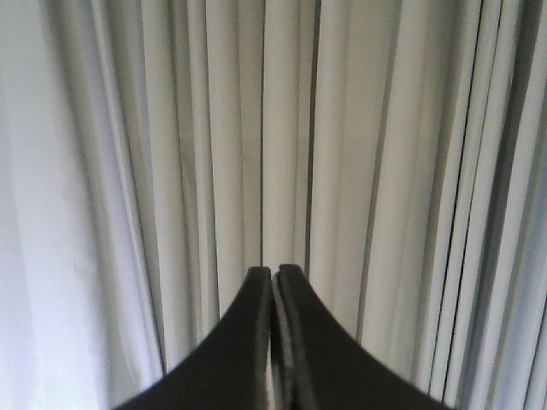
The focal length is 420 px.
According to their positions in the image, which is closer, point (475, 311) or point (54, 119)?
point (54, 119)

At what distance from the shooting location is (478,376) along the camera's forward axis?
1023 mm

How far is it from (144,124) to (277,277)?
0.847 m

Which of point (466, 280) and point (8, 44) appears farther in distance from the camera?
point (466, 280)

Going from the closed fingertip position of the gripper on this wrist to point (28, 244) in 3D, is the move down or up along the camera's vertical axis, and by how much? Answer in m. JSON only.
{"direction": "down", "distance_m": 0.081}

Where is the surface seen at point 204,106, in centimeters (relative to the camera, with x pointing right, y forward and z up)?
(-13.9, 85.4, 17.1)

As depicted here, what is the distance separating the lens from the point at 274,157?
890 mm

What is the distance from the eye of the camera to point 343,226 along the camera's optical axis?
965 mm

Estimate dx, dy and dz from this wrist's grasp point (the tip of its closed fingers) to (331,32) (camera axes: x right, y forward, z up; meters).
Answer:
(0.110, 0.697, 0.334)

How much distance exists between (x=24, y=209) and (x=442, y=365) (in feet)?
3.257

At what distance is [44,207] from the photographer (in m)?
0.852

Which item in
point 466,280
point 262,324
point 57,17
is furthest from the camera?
point 466,280

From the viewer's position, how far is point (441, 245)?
36.58 inches

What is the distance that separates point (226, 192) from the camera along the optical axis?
90.8cm

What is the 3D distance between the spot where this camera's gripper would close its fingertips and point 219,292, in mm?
899

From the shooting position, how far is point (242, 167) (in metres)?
0.915

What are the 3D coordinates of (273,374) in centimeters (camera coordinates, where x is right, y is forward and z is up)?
(0.0, 10.6, -4.6)

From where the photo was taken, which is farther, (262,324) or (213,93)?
(213,93)

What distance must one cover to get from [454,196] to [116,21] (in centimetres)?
76.7

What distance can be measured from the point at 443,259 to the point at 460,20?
1.635ft

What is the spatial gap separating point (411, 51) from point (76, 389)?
995mm

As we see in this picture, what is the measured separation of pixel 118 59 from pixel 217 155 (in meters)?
0.269

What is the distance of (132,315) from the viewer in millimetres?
1017

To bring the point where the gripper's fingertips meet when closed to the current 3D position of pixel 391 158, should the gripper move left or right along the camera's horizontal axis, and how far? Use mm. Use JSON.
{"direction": "right", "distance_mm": 244}

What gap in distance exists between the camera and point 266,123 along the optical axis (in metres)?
0.872

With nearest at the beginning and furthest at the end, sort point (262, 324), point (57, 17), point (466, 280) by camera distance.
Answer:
point (262, 324) < point (57, 17) < point (466, 280)

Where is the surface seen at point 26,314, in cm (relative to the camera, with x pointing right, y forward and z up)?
(-52.3, 90.5, -26.4)
